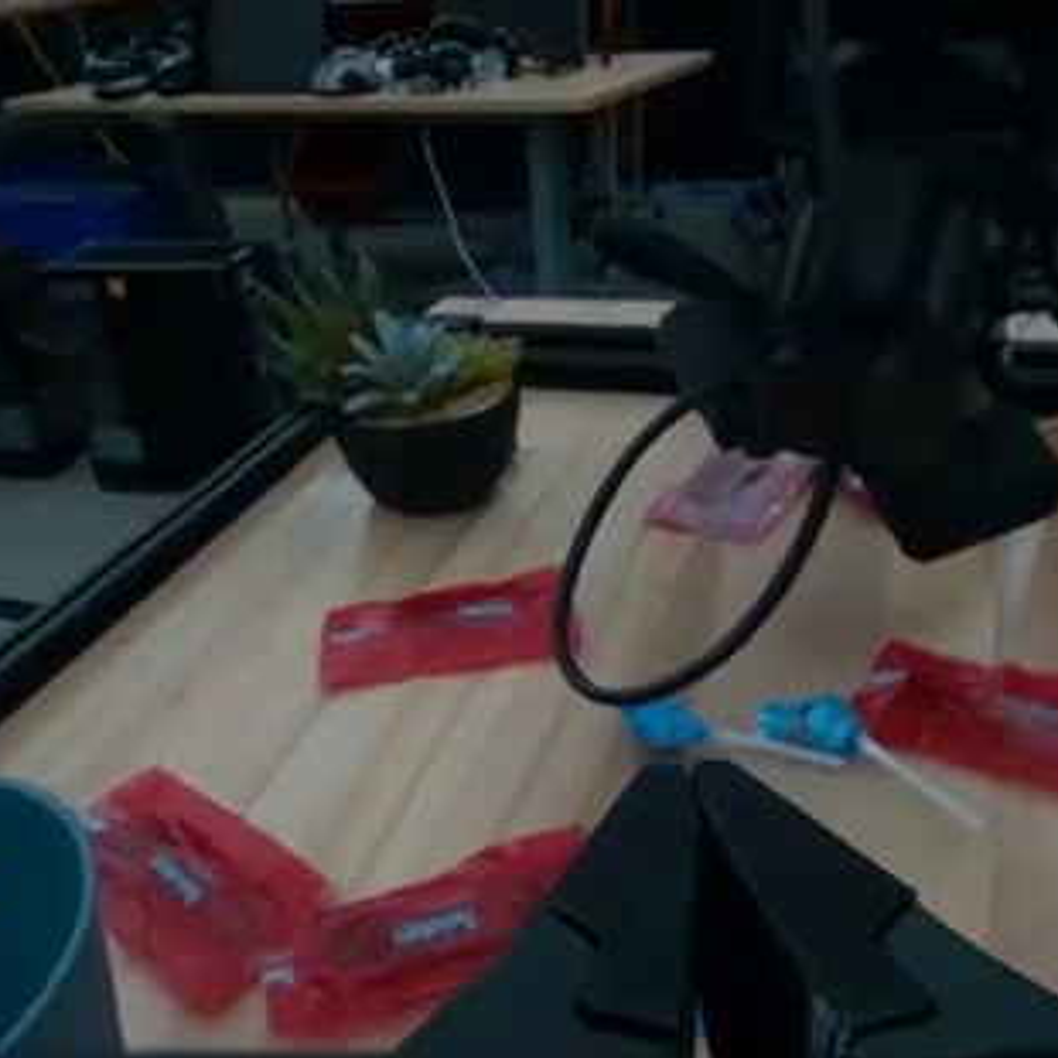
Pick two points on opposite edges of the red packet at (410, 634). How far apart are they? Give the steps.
True size ≈ 10.1 cm
Endpoints: (323, 648), (552, 612)
Apparent size = √((552 - 323)² + (648 - 612)²) = 232 px
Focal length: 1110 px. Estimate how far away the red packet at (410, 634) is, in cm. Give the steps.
Depth = focal length × true size / apparent size = 1110 × 10.1 / 232 = 48.3 cm
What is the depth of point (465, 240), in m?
3.21
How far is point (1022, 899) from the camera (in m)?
0.34
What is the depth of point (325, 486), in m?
0.62
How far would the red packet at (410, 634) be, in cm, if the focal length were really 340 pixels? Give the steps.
Depth = focal length × true size / apparent size = 340 × 10.1 / 232 = 14.8 cm
